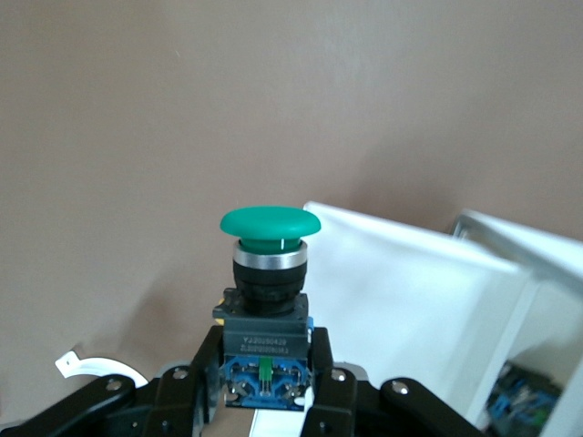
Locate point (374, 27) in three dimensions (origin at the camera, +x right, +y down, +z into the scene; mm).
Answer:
(78, -186, 338)

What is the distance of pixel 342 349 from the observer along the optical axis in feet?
1.15

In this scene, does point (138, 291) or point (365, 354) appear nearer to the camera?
point (365, 354)

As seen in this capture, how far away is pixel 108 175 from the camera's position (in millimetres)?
412

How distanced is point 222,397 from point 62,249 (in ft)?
0.94

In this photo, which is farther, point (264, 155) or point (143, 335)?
point (143, 335)

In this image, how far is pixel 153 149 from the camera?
1.303 feet

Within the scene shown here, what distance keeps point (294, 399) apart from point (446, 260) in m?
0.21

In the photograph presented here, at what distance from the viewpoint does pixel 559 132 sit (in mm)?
338

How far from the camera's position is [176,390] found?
10.9 centimetres

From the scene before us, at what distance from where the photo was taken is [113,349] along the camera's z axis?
1.539 feet

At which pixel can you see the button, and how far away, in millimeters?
[268, 273], 132 millimeters

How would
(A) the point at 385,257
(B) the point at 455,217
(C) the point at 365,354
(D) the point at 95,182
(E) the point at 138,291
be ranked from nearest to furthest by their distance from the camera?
(A) the point at 385,257, (C) the point at 365,354, (B) the point at 455,217, (D) the point at 95,182, (E) the point at 138,291

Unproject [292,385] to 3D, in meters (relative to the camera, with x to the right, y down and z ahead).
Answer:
(0.000, 0.064, 0.136)

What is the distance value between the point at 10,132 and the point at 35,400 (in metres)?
0.38

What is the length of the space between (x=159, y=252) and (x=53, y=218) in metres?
0.14

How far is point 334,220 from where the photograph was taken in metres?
0.31

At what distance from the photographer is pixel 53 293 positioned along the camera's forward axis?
461 millimetres
